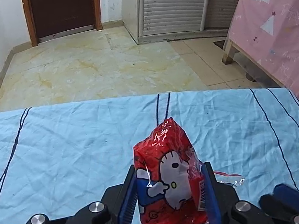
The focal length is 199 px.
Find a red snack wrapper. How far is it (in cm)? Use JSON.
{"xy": [169, 185], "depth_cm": 10.1}
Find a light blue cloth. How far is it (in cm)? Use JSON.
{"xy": [56, 159], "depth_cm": 20.5}
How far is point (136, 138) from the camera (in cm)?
23.9
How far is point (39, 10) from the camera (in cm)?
162.5
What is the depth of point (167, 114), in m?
0.266
